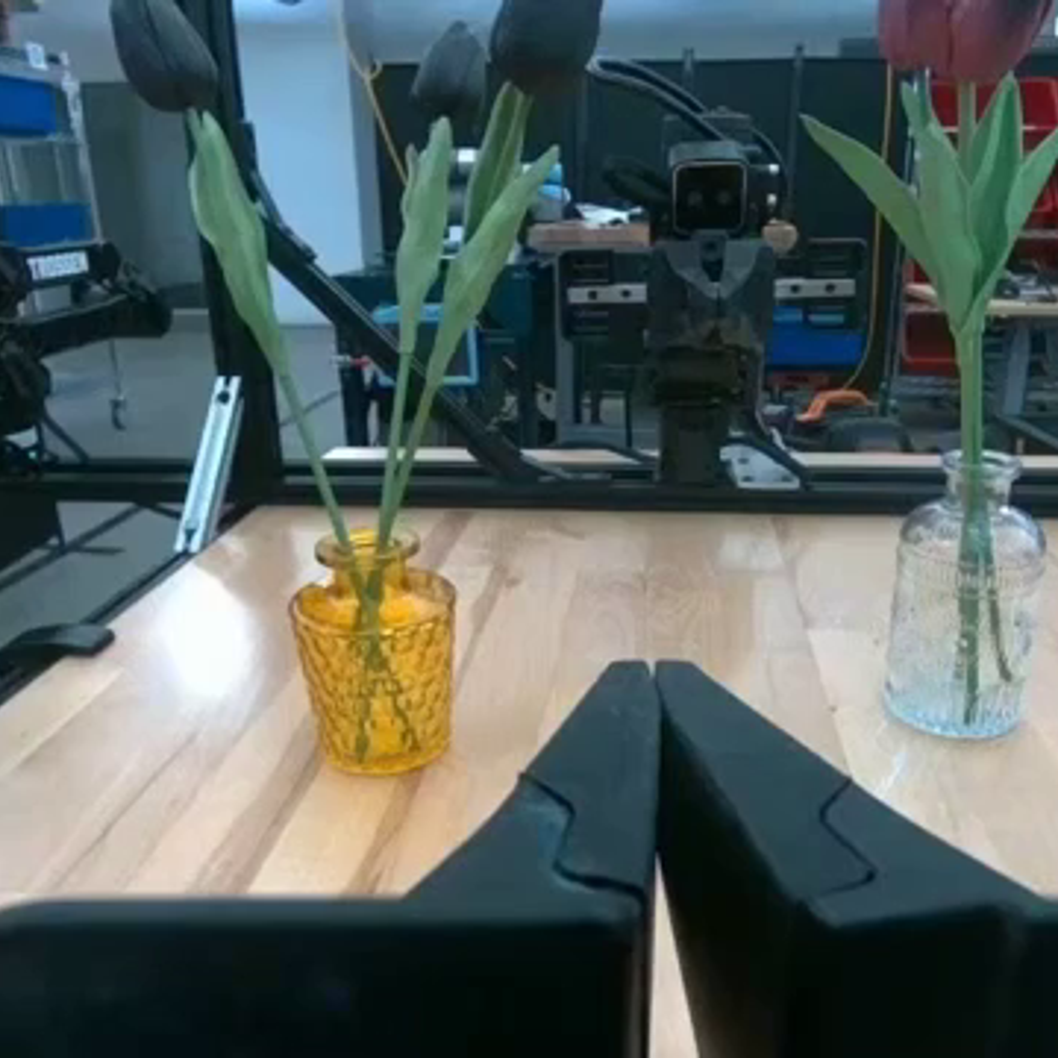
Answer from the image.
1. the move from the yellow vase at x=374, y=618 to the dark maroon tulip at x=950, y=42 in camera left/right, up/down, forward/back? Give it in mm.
230 mm right, 226 mm up, 38 mm back
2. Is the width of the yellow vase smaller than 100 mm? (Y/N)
Y
